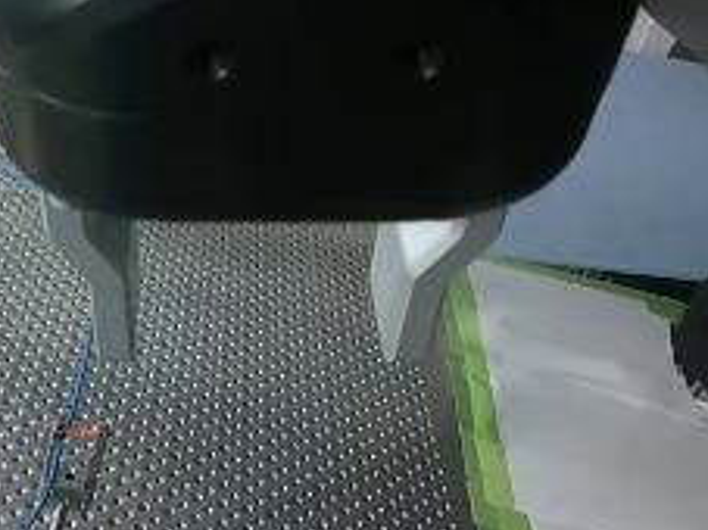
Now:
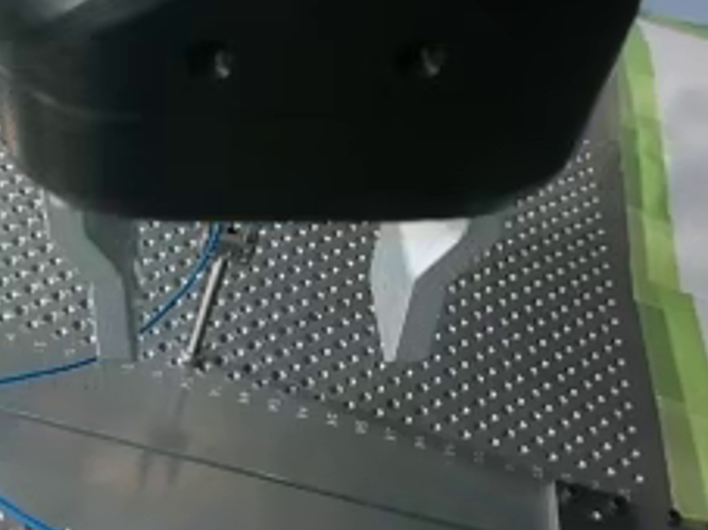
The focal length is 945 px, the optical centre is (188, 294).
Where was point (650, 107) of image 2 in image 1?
[475, 335]
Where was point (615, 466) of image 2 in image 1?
out of view
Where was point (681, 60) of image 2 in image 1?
[502, 293]
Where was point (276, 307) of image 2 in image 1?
out of view
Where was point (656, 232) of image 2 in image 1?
[489, 454]
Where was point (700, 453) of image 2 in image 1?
out of view
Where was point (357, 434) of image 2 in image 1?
out of view
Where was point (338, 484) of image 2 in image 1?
out of view
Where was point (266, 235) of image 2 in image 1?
[116, 473]
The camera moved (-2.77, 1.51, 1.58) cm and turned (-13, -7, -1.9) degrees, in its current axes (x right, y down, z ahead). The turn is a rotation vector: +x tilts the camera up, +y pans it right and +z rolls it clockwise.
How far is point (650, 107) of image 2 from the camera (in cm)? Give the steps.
Match in image 1: (475, 335)
Lens distortion: small
Corrected for the turn = (475, 335) rotated by (13, 7, 1.9) degrees = (615, 127)
Shift in x = 615 - 650 = -35 px
Pixels from centre = 615 - 188 = 427 px
Depth = (focal length · move right - pixels from centre · move ahead) / shift = (945 · (-2.77) - 427 · 1.58) / (-35) = (-2617.65 - 674.66) / (-35) = -3292.31 / (-35) = 94.1 cm
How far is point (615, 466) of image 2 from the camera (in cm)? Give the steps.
Match in image 1: out of view, so can't triangulate
Depth ≈ 64.2 cm
